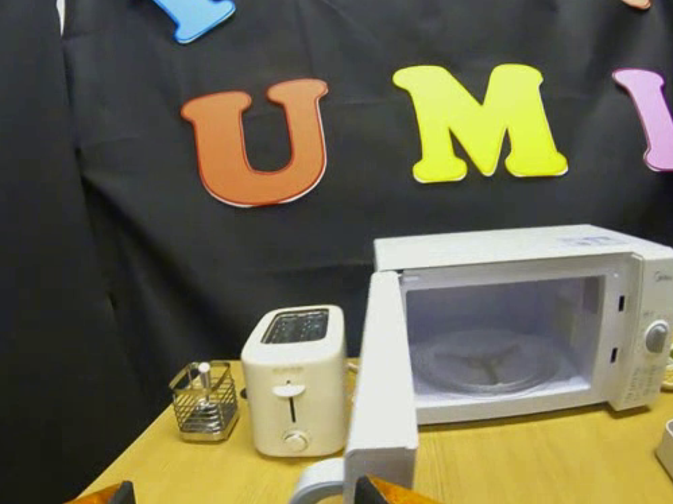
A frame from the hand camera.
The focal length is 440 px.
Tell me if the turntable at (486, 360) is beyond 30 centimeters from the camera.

Yes.

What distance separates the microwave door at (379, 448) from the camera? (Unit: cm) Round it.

14 centimeters.

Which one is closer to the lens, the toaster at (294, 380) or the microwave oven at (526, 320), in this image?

The toaster.

